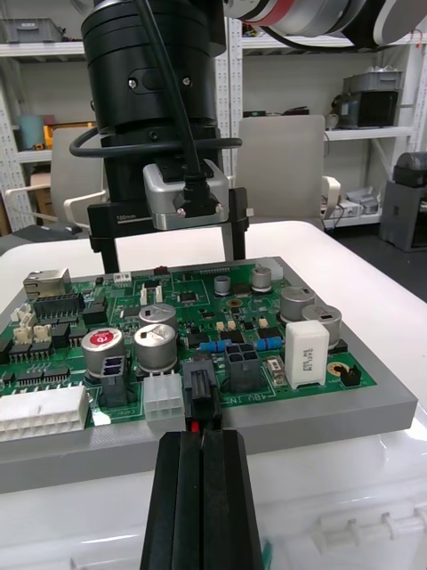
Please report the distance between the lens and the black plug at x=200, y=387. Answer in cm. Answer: around 12.4 cm
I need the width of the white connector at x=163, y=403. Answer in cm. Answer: around 1.4 cm
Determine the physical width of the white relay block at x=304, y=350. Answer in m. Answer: around 0.017 m
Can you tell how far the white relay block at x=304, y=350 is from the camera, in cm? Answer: around 13.2 cm
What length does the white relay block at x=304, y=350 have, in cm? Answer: around 2.5 cm
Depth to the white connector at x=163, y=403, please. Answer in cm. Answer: around 12.5 cm
